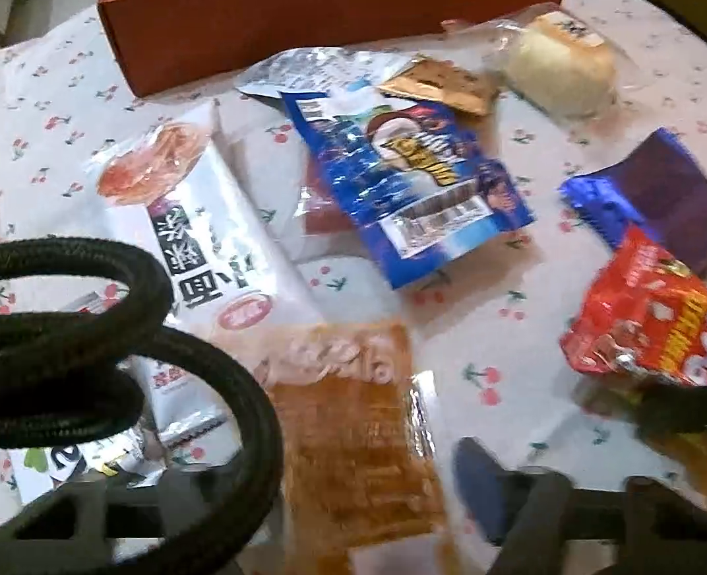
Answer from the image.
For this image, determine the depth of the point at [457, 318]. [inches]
7in
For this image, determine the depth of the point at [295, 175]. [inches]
9in
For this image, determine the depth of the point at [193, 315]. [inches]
7in
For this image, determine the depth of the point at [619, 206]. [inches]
8in
